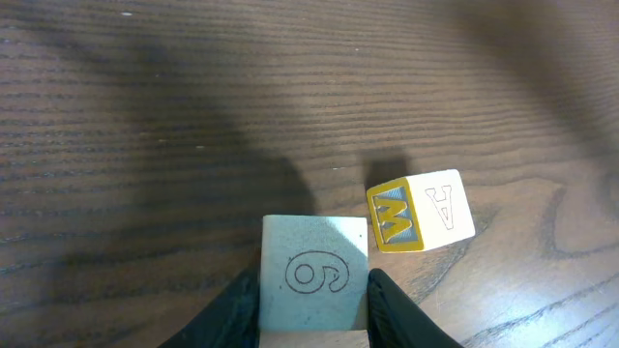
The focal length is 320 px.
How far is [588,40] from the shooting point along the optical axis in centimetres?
31.5

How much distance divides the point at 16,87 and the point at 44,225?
0.046 m

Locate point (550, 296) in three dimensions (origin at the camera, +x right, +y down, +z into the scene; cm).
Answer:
(15.1, 7.7, 19.6)

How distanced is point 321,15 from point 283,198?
100 mm

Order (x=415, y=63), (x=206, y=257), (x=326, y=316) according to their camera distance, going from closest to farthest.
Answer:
(x=326, y=316)
(x=206, y=257)
(x=415, y=63)

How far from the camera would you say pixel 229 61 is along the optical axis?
135 millimetres

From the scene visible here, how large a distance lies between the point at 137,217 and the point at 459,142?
6.87 inches

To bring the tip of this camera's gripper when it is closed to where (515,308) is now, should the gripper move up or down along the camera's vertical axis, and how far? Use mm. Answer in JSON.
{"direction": "down", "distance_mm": 43}

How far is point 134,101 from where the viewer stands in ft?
0.375

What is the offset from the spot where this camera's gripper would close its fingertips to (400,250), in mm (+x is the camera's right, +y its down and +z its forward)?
(38, -2, 35)

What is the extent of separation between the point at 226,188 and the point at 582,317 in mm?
244

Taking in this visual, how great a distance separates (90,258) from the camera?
0.098 meters

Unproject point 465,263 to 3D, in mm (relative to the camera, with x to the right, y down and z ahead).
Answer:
(83, 48, 169)

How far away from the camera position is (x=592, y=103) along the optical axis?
286 millimetres

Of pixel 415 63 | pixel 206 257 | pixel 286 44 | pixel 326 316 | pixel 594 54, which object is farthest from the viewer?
pixel 594 54

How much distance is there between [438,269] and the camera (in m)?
0.160

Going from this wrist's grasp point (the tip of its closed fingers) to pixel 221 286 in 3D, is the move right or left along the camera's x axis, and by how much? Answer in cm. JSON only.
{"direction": "left", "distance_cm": 3.2}

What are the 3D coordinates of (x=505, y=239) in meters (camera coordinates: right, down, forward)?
(0.117, 0.039, 0.189)

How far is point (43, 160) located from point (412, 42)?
0.190 meters

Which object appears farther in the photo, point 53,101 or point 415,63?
point 415,63

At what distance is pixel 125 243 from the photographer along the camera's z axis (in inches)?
4.07

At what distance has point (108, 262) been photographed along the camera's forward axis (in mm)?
100

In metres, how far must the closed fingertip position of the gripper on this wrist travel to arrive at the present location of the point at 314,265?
0.012

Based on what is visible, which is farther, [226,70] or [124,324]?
[226,70]

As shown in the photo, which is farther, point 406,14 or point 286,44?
point 406,14

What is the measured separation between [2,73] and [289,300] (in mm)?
115

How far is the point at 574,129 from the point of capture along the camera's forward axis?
0.259m
